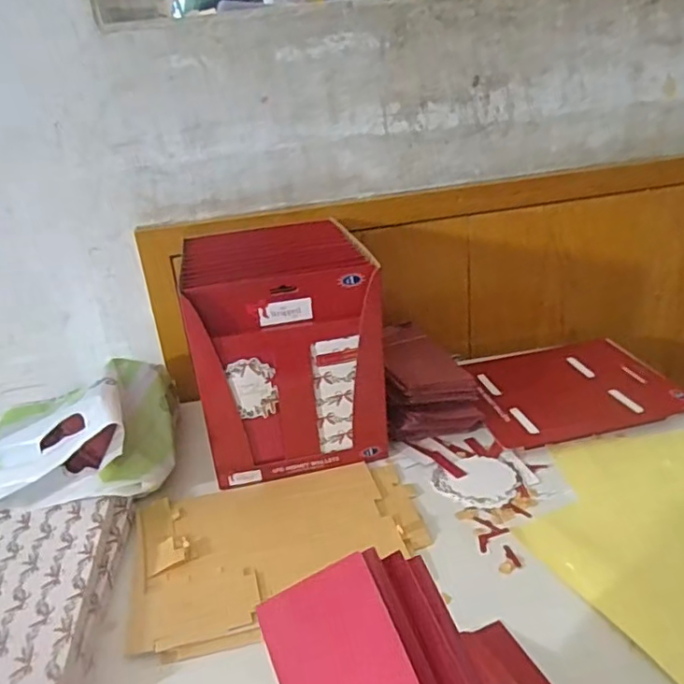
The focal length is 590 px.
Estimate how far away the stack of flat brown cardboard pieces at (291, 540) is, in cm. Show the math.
Edges: (132, 587), (431, 536)
Actual size ≈ 30.5 cm
Apparent size = √((431 - 132)² + (587 - 536)²) = 303 px
Distance from the camera = focal length × actual size / apparent size = 590 × 30.5 / 303 = 59.4 cm
